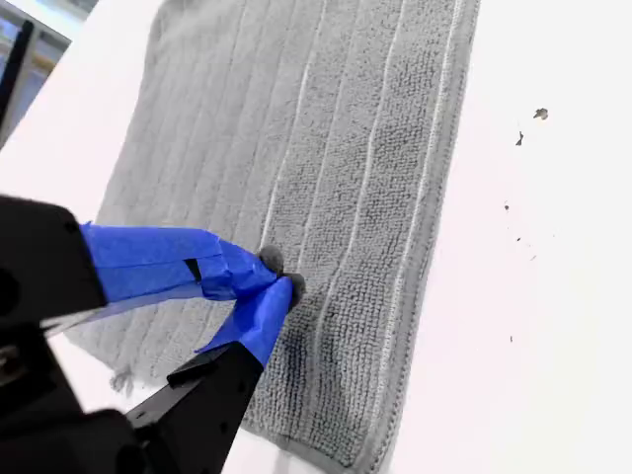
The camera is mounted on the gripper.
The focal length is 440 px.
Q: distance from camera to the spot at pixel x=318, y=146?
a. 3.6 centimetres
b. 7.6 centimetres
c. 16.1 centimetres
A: c
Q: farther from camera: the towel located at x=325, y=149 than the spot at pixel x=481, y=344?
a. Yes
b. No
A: a
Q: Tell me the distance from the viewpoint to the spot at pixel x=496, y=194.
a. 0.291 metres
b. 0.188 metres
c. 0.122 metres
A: c
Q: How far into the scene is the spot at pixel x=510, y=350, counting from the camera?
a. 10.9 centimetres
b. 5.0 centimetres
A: a
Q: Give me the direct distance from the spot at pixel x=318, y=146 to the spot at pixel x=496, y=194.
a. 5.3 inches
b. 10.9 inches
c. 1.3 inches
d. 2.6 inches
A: d
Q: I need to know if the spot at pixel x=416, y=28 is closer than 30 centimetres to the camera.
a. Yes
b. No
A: a
